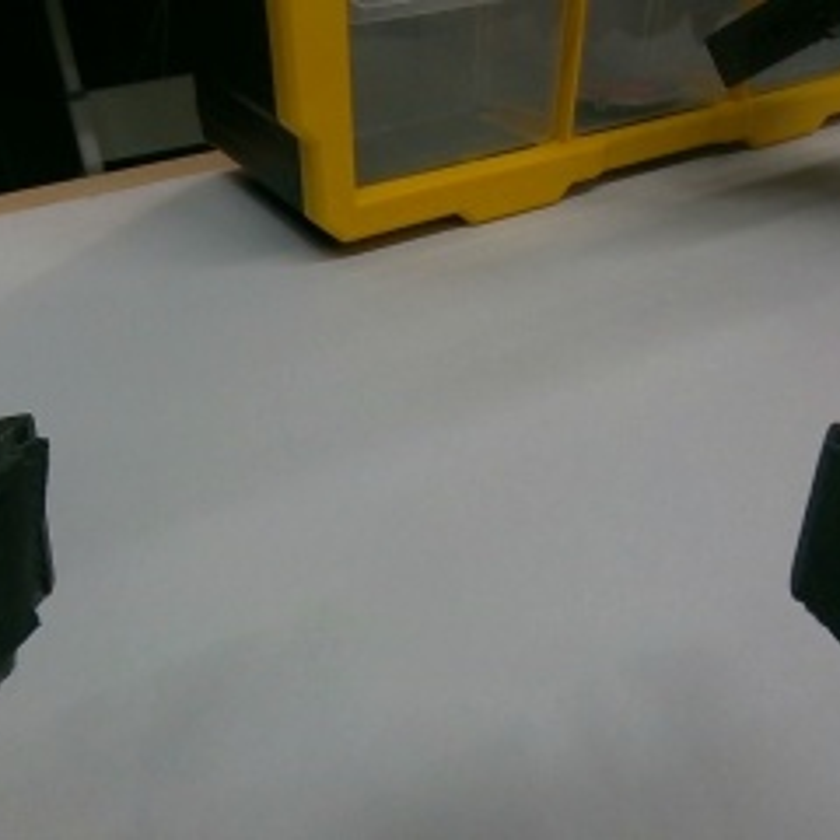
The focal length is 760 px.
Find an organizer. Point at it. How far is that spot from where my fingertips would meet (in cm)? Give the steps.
Where the fingertips would meet: pixel (414, 470), depth ~ 11.4 cm
Organizer: pixel (407, 113), depth ~ 32.2 cm
Forward = object depth - fingertip depth = 32.2 - 11.4 = 20.8 cm
Right of the fingertips ~ 1.5 cm
Down from the fingertips ~ -13.8 cm
Straight-line distance = sqrt(forward**2 + right**2 + down**2) = sqrt(20.8**2 + 1.5**2 + (-13.8)**2) = 25.0 cm
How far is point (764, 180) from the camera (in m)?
0.381
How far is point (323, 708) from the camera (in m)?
0.159
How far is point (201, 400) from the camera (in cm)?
25.0
